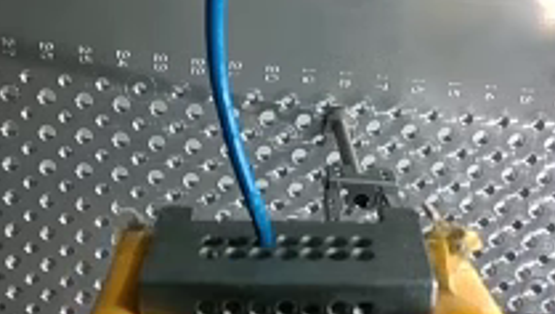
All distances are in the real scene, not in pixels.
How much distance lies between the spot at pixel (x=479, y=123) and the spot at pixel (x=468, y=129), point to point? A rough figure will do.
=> 6 mm
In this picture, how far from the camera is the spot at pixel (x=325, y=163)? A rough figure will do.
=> 451 mm
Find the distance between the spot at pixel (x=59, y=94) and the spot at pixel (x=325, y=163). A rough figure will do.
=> 151 mm
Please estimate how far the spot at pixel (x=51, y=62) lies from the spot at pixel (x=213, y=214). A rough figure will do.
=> 121 mm
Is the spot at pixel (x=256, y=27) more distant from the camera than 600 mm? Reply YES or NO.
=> NO
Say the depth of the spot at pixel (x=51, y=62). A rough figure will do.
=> 430 mm
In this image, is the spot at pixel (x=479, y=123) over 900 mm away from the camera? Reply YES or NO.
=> NO
